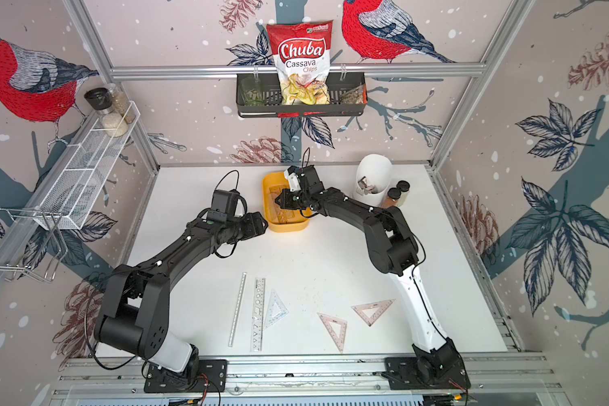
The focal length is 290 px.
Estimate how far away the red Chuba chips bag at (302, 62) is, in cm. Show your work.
Edges: (275, 62), (330, 62)
Real span ≈ 15.9 cm
Span in the image = 330 - 275 = 55 px
Distance from the camera = focal length × real span / span in the image = 290 × 15.9 / 55 = 83.8 cm
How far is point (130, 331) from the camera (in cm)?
44.5
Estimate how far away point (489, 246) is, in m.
0.964
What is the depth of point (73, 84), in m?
0.821
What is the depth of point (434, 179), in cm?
120.8
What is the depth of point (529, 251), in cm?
81.4
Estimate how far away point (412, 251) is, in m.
0.649
